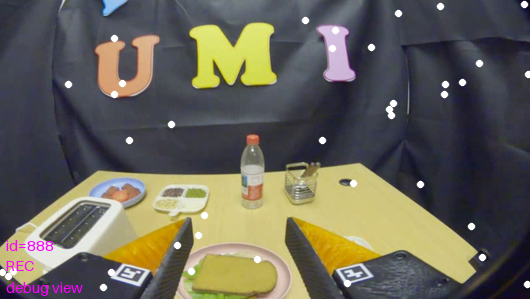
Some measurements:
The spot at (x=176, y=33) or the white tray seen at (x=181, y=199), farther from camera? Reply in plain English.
In this photo, of the spot at (x=176, y=33) and the white tray seen at (x=181, y=199), the more distant one is the spot at (x=176, y=33).
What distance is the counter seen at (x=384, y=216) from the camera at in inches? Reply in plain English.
In camera coordinates, the counter seen at (x=384, y=216) has a depth of 19.7 inches.
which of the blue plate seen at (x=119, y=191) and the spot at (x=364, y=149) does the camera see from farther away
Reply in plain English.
Comparing the spot at (x=364, y=149) and the blue plate seen at (x=119, y=191), the more distant object is the spot at (x=364, y=149).
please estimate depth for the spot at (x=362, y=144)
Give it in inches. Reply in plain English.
The depth of the spot at (x=362, y=144) is 39.3 inches.
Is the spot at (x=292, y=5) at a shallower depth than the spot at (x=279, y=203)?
No
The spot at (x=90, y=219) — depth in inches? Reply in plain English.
From the lens, the spot at (x=90, y=219) is about 9.1 inches away.
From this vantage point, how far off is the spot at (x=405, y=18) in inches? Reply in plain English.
From where the picture was taken, the spot at (x=405, y=18) is about 27.0 inches away.
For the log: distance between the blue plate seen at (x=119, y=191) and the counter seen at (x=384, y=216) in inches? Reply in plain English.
A string stretched from the blue plate seen at (x=119, y=191) to the counter seen at (x=384, y=216) would measure 31.8 inches.
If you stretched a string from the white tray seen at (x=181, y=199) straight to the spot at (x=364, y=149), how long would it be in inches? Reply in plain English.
The 3D distance between the white tray seen at (x=181, y=199) and the spot at (x=364, y=149) comes to 34.7 inches.
